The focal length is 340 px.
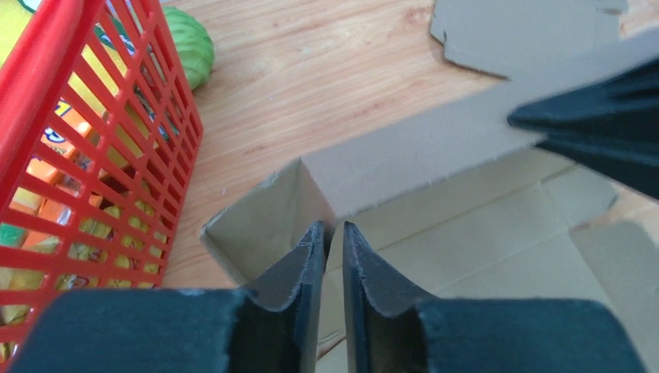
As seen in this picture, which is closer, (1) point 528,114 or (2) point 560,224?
(1) point 528,114

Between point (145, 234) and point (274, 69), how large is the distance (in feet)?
0.817

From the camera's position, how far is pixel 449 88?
413 millimetres

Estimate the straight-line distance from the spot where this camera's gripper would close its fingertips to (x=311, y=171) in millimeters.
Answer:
30

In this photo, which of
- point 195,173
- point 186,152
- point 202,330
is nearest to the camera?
point 202,330

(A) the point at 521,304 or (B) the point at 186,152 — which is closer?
(A) the point at 521,304

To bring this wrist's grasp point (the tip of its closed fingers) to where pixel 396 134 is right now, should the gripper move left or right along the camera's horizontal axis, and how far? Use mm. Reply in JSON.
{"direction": "right", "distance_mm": 32}

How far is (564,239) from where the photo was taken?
1.149 feet

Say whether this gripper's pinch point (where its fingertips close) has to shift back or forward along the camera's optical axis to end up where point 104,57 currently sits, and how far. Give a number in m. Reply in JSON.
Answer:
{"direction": "forward", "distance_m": 0.031}

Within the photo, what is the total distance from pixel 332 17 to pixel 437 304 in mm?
480

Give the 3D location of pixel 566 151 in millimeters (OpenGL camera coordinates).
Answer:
(103, 17, -149)

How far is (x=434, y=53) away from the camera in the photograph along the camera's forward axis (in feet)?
1.417

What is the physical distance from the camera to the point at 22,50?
0.123 m

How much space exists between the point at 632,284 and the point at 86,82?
486 millimetres

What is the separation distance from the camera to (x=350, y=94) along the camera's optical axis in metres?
0.405

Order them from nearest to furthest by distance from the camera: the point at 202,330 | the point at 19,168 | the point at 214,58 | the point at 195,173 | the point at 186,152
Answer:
the point at 202,330 < the point at 19,168 < the point at 186,152 < the point at 195,173 < the point at 214,58

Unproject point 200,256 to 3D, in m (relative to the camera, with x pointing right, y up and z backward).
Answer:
(-0.134, -0.067, -0.334)

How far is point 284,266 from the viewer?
0.312ft

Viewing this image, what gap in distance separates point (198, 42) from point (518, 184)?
371mm

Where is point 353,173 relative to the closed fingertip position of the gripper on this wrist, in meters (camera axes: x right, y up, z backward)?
(0.010, 0.025, -0.006)

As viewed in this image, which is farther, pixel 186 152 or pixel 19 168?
pixel 186 152

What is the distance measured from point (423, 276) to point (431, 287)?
0.041 feet

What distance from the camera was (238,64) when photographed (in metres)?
0.415

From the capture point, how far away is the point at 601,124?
0.132m

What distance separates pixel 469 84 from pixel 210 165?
12.82 inches

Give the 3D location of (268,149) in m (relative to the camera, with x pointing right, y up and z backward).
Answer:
(-0.075, 0.045, -0.377)

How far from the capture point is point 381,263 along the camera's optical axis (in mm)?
99
